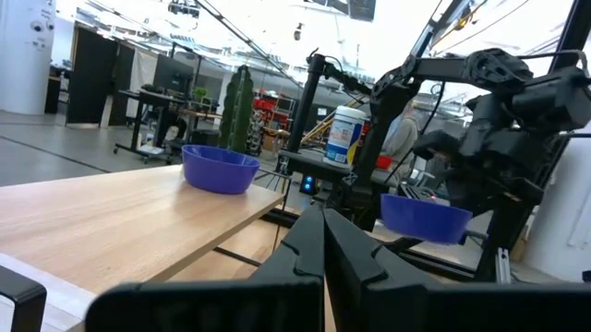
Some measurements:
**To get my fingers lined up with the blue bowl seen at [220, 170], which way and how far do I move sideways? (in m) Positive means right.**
-0.124

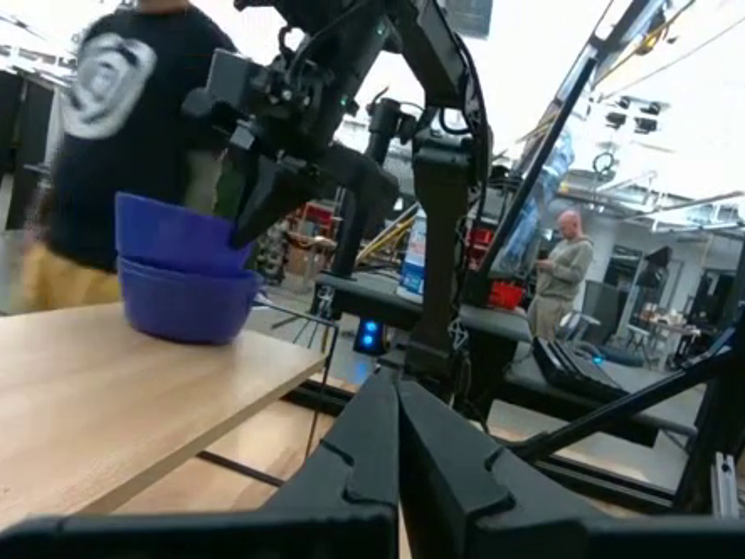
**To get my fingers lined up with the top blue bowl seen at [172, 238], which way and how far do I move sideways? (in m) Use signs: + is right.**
-0.150

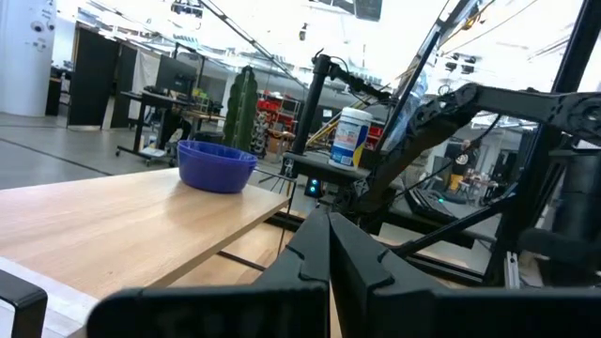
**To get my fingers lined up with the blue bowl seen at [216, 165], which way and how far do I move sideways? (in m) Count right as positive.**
-0.133

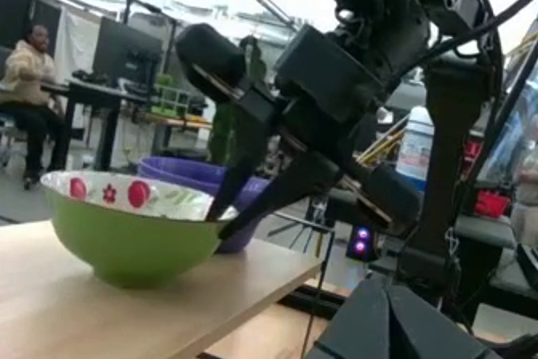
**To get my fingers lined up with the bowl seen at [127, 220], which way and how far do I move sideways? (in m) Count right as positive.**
-0.135

